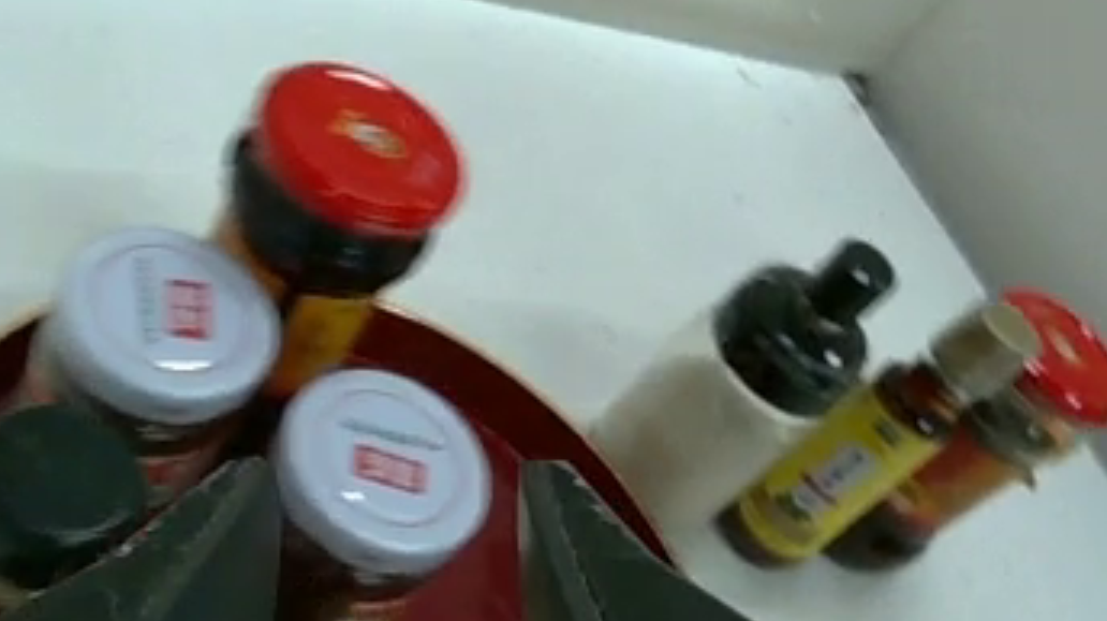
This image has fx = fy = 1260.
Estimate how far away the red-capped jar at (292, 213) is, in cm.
36.7
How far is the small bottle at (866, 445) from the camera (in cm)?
51.8
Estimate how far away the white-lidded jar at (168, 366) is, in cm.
33.2
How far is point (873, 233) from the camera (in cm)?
77.1
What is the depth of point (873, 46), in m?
0.917
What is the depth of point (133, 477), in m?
0.297
